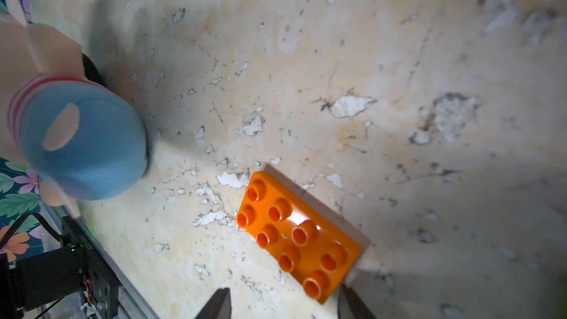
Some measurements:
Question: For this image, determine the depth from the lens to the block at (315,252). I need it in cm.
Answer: approx. 9.7 centimetres

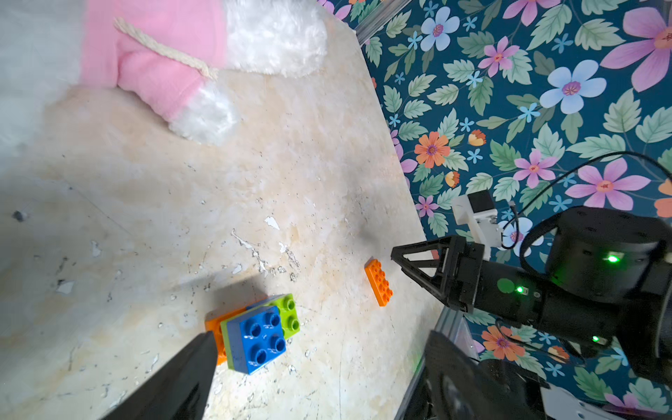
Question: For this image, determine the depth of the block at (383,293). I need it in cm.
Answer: approx. 38.5 centimetres

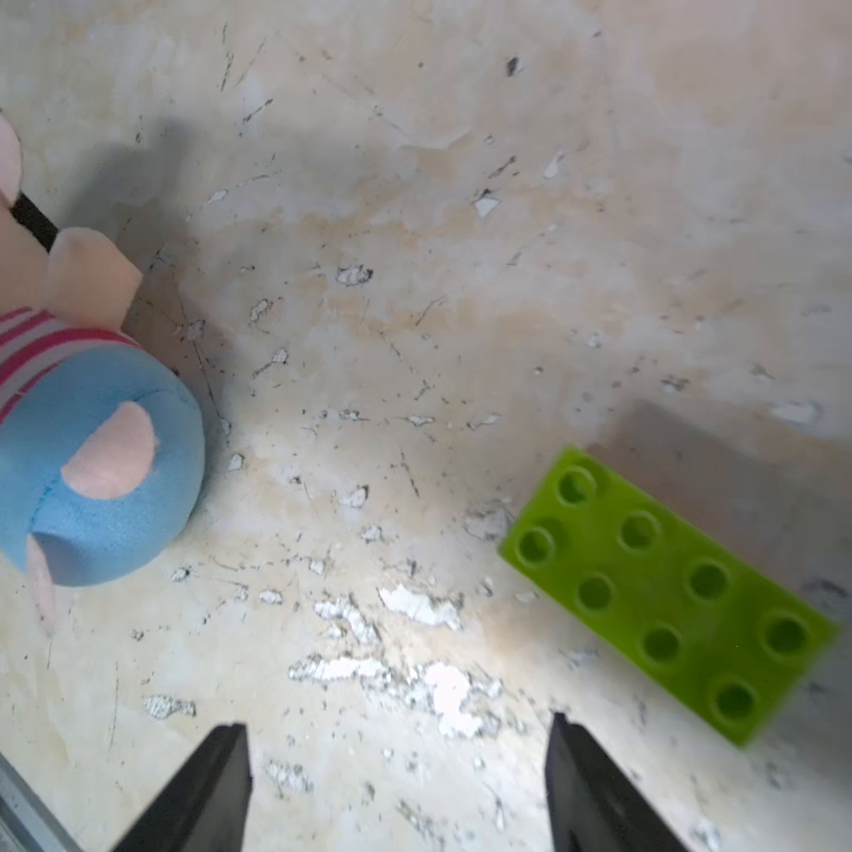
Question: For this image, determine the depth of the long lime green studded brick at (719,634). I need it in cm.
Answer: approx. 10.9 centimetres

